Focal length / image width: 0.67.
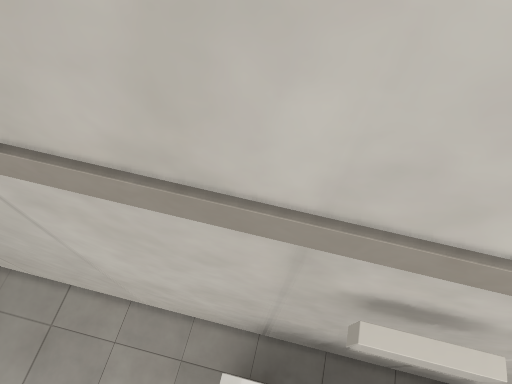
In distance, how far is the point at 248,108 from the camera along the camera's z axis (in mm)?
292

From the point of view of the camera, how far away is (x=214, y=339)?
168.3cm

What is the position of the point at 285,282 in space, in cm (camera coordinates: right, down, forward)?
(6.3, 19.4, 74.9)

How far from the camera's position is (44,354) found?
1.631 meters

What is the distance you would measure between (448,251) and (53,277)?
5.843 ft

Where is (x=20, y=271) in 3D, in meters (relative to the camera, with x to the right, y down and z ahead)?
(-1.213, 0.409, 1.799)

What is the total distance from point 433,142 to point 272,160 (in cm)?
14.5

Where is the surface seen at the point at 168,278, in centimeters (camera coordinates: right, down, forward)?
(-25.6, 25.3, 102.0)

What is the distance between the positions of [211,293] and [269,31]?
94.9cm

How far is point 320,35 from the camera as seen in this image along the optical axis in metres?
0.217

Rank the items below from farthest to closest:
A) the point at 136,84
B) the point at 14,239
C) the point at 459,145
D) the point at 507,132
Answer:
the point at 14,239, the point at 136,84, the point at 459,145, the point at 507,132

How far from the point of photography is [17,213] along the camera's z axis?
77.9 cm

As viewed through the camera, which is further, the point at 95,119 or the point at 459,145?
the point at 95,119

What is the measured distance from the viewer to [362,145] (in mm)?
299

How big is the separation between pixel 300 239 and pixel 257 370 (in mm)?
1383

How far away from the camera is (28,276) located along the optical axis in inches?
70.71

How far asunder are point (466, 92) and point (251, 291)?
76.6 cm

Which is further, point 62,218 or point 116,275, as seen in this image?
point 116,275

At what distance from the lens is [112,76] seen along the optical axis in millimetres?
298

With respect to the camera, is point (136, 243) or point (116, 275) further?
point (116, 275)

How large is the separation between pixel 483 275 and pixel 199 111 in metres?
0.399

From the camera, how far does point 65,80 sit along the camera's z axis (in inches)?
12.52

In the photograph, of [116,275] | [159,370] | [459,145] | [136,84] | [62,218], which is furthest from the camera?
[159,370]
